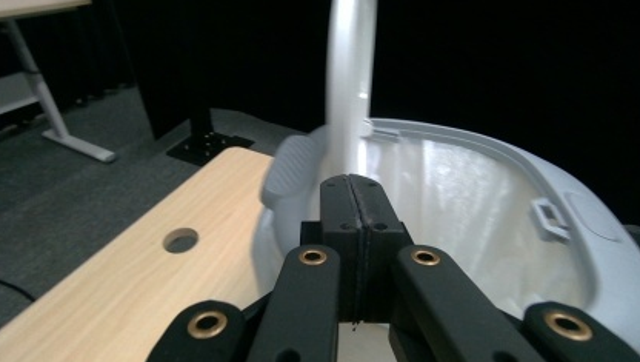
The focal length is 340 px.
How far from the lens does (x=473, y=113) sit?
4.145ft

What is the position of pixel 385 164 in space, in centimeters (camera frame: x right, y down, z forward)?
(5.5, -1.4, 28.4)

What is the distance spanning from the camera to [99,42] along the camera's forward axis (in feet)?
7.20

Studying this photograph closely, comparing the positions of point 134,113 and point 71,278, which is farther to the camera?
point 134,113

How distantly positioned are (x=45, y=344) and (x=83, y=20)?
94.07 inches

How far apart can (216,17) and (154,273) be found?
1.47 m

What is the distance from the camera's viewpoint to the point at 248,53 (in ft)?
5.26

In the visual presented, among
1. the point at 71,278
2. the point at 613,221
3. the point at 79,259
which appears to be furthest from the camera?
the point at 79,259

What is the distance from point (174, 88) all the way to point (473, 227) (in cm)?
162.8

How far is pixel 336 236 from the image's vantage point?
80 millimetres

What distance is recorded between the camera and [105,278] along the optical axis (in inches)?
17.10

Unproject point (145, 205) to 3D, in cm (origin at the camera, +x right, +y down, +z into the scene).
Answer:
(-79.3, 11.2, 150.7)

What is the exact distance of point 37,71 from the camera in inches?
64.79

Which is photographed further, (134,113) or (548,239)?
(134,113)

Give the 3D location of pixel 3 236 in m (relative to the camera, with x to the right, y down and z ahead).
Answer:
(-1.270, 0.223, 1.328)

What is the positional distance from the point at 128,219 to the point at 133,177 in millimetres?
309

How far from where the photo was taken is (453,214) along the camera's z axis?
0.888 feet

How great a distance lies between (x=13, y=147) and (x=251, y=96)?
134.4cm

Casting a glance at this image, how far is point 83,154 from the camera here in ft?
5.87

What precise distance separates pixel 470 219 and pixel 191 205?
0.44 m

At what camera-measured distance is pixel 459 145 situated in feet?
0.91

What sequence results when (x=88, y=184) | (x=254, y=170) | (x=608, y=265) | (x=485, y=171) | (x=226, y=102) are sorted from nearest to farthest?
1. (x=608, y=265)
2. (x=485, y=171)
3. (x=254, y=170)
4. (x=88, y=184)
5. (x=226, y=102)

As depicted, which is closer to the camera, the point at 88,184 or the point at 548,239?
the point at 548,239
